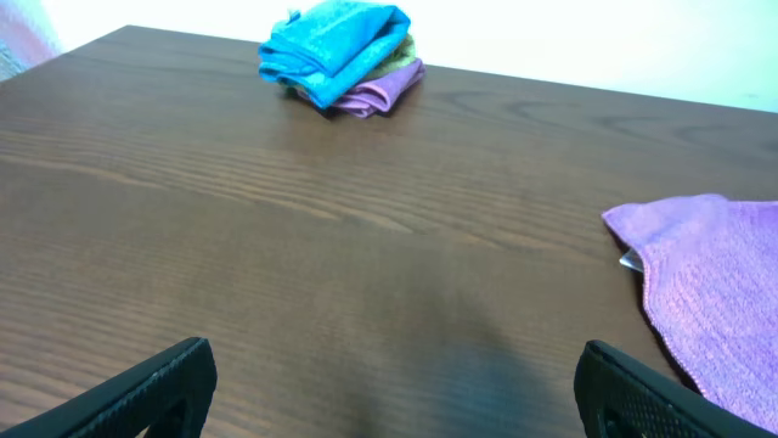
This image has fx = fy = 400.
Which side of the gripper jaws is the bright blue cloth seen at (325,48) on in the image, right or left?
Left.
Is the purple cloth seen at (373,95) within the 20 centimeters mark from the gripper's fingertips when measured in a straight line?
No.
